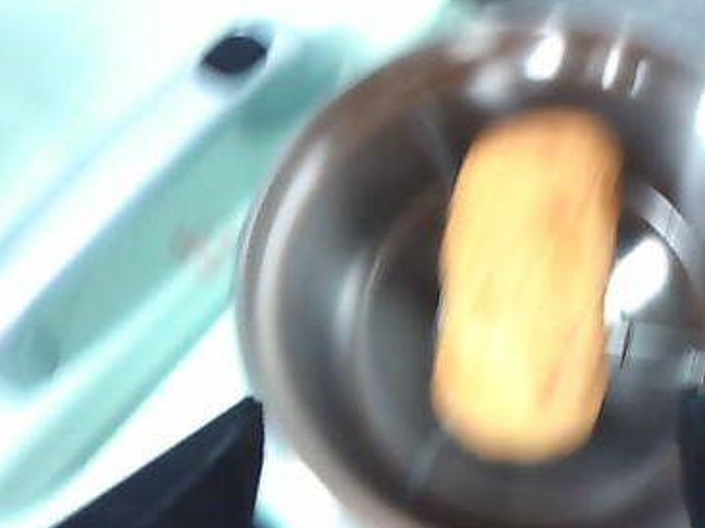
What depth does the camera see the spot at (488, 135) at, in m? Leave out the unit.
0.242
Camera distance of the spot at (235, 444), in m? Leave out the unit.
0.113
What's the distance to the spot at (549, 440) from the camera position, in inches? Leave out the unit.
8.7
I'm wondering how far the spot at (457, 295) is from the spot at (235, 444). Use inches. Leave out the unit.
4.7
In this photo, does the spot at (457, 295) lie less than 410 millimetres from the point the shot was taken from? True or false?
true
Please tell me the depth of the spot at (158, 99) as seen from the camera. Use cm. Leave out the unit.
25.2
